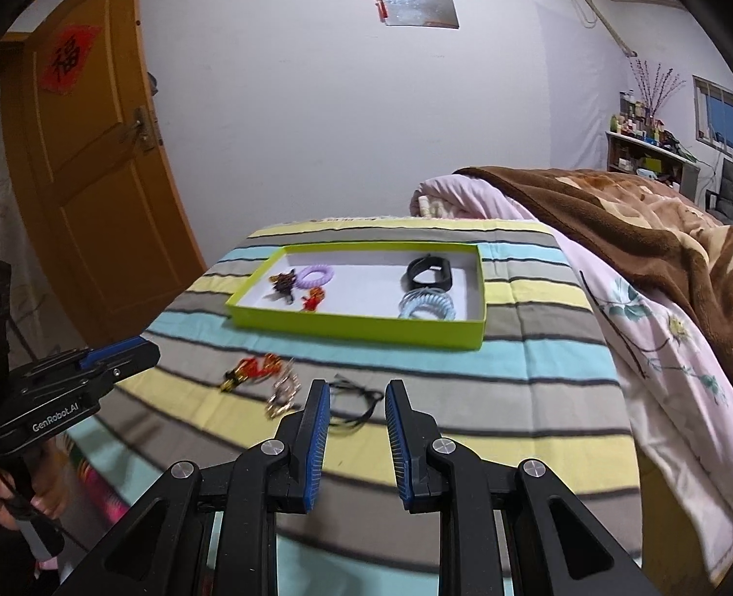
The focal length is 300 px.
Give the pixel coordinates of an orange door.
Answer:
(89, 181)

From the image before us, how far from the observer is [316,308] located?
0.334 meters

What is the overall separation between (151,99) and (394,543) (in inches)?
50.94

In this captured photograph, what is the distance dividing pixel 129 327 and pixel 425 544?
1635mm

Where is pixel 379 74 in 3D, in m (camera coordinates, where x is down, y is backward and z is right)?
(-1.033, -1.102, 0.072)

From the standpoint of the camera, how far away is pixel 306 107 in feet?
3.704

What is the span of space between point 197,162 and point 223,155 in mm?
133

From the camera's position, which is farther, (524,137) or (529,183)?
(524,137)

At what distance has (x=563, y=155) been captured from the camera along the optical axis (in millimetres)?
1487

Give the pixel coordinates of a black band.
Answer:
(428, 271)

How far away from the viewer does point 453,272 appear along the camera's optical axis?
1.204 feet

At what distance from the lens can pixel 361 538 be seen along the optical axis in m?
0.139

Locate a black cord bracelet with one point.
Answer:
(357, 404)

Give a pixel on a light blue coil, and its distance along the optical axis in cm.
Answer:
[428, 304], 31.7 cm

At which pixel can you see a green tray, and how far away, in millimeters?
[357, 328], 279 millimeters

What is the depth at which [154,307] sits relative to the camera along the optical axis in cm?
114.5

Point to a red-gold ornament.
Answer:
(253, 370)

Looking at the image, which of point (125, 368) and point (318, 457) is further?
point (125, 368)

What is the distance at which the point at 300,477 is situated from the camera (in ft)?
0.224

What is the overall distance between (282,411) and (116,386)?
0.252 meters

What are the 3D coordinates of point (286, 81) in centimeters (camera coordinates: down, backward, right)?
(-96.5, -103.9, -33.7)

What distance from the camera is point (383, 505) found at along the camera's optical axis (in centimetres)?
15.8

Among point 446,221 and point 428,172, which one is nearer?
point 446,221
